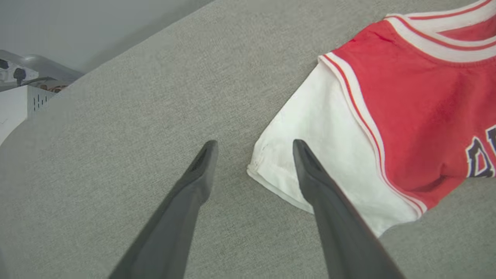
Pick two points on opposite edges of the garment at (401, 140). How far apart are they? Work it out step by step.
Actual size ≈ 16.1 cm
Edges: (347, 42), (437, 204)
Size in the image = √((437 - 347)² + (204 - 42)²) = 185 px
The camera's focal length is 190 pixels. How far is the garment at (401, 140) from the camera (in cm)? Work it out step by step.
Depth = focal length × actual size / size in the image = 190 × 16.1 / 185 = 16.5 cm
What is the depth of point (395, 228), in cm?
16.7
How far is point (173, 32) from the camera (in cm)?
21.8
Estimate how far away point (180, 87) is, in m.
0.200
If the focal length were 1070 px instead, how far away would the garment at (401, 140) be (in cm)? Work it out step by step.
Depth = focal length × actual size / size in the image = 1070 × 16.1 / 185 = 93.1 cm
